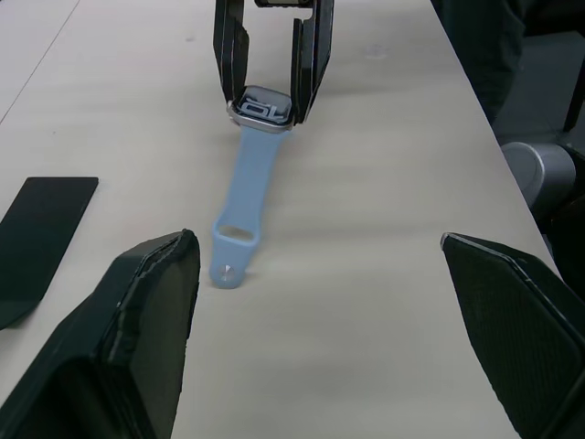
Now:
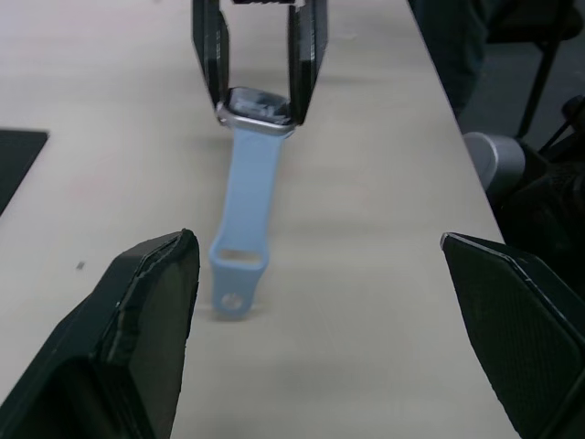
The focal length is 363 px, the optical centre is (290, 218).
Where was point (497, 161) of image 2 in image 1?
[544, 172]
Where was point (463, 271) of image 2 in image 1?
on the gripper
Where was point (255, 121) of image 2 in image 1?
moved
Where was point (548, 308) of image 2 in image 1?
on the gripper
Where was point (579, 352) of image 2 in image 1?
on the gripper
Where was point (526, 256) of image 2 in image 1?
on the gripper
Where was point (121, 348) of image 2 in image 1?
on the gripper
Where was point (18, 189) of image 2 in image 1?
[78, 228]
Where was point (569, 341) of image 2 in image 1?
on the gripper
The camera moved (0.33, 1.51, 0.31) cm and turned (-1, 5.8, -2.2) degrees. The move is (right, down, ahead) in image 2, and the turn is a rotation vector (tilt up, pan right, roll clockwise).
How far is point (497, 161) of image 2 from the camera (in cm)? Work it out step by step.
In image 1: (544, 172)
Lens distortion: small
With the camera's turn undone = (544, 172) rotated by (1, -5.8, 2.2) degrees = (495, 177)
Shift in y = 177 − 161 = 16 px
Pixels from centre = 177 − 218 = -41 px
Depth = (focal length × move down − pixels from centre × move ahead) ÷ shift = (363 × 1.51 − (-41) × 0.31) ÷ 16 = (548.13 − (-12.71)) ÷ 16 = 560.84 ÷ 16 = 35.1 cm
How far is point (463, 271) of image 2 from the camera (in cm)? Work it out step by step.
In image 1: it moves with the camera, so can't triangulate
Depth ≈ 8.9 cm
